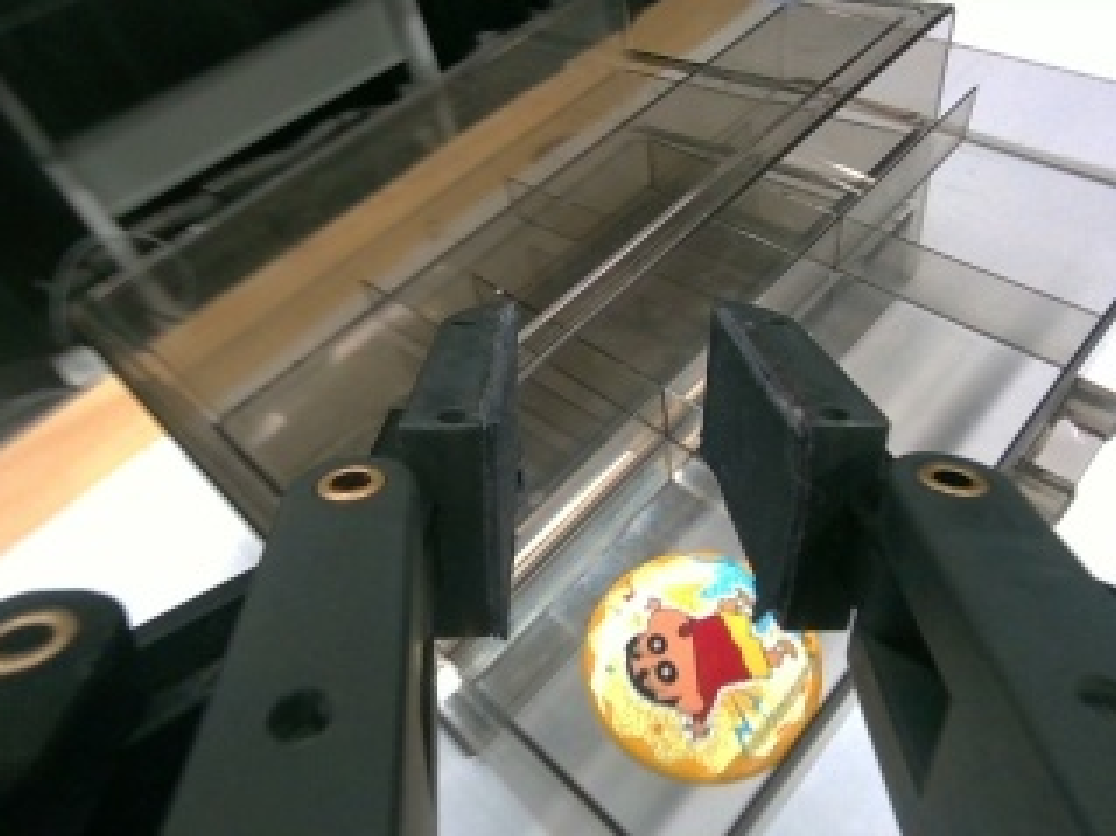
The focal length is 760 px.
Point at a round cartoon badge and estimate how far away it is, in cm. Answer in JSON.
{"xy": [701, 676], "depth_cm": 13.9}
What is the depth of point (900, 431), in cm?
24.9
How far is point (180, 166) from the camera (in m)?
1.473
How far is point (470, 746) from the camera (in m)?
0.204
